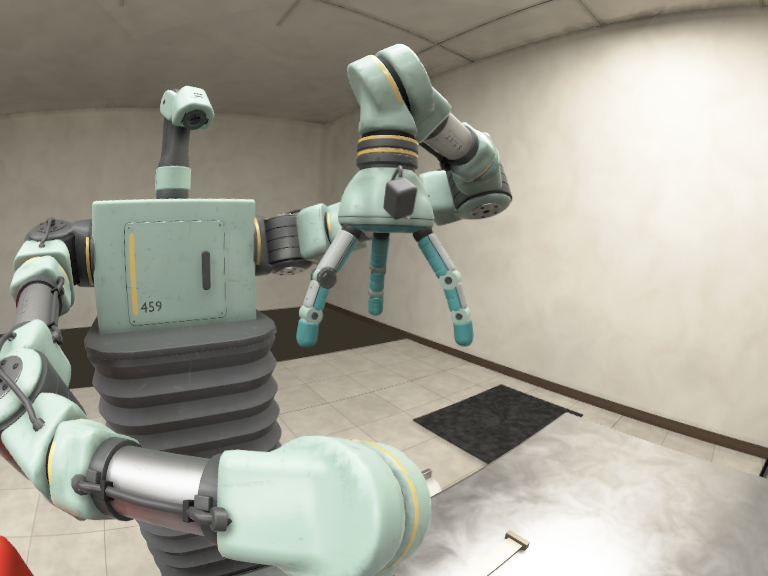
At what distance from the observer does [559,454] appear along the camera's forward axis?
0.59 meters

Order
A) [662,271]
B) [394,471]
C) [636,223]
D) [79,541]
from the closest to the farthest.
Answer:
[394,471] < [79,541] < [662,271] < [636,223]

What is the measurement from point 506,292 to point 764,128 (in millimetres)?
2534

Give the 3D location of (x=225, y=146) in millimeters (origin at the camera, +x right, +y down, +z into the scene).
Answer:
(-2338, -2087, 4825)

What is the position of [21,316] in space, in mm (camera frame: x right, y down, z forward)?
(-385, 30, 256)

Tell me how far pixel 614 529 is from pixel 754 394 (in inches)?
92.63

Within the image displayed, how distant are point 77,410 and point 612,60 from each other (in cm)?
327.0

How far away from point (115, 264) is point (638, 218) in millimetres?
2810

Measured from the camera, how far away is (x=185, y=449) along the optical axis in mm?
459

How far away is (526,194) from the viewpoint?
2.91 metres

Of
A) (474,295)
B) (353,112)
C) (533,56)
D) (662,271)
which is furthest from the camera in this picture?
(353,112)

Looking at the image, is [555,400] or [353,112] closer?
[555,400]

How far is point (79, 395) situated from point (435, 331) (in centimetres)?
352.3

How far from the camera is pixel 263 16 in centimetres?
231.9

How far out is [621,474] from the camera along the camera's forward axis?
0.50 meters

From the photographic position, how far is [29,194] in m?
3.19

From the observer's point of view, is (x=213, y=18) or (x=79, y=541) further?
(x=213, y=18)

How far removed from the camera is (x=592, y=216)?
2442 mm

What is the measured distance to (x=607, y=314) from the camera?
239.9 centimetres

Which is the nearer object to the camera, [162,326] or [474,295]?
[162,326]

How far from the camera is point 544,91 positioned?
8.557 feet

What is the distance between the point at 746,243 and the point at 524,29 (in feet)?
7.73

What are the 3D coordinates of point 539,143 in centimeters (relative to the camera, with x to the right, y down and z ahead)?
(130.1, -120.9, 273.7)
